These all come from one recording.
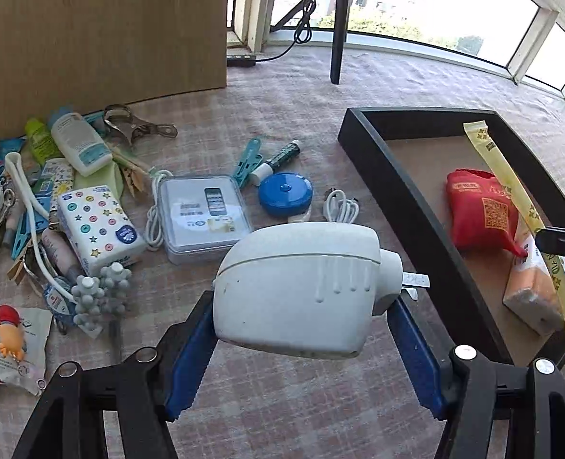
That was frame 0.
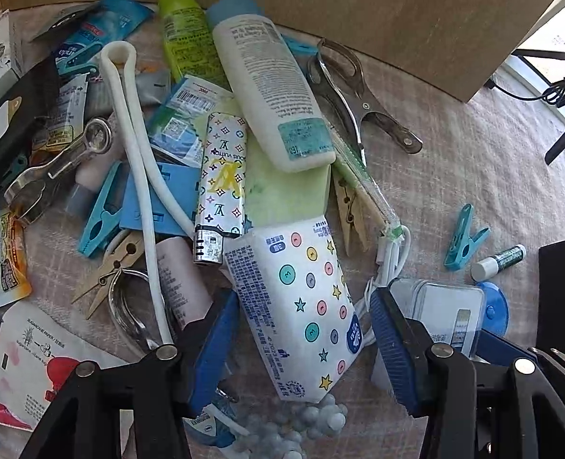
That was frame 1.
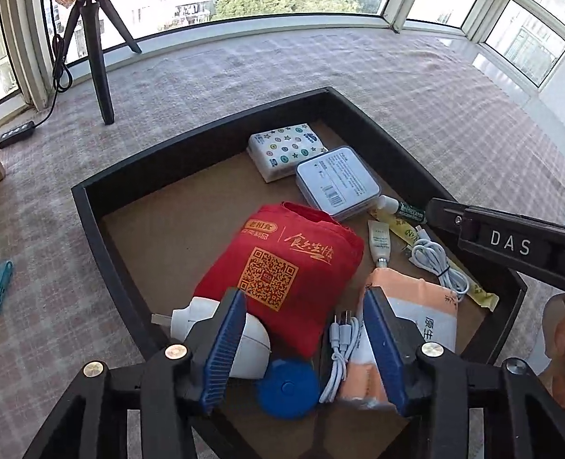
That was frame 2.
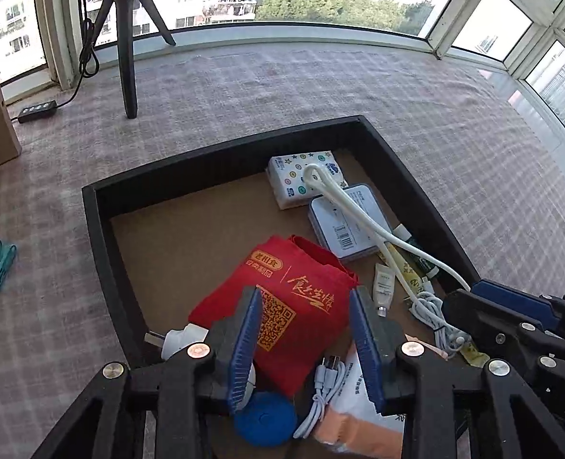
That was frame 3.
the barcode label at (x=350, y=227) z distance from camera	27.5 centimeters
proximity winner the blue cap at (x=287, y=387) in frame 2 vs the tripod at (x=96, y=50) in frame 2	the blue cap
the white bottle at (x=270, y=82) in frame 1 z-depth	14.4 centimeters
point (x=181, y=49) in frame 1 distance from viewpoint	16.7 centimeters
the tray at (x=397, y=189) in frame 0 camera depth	26.4 centimeters
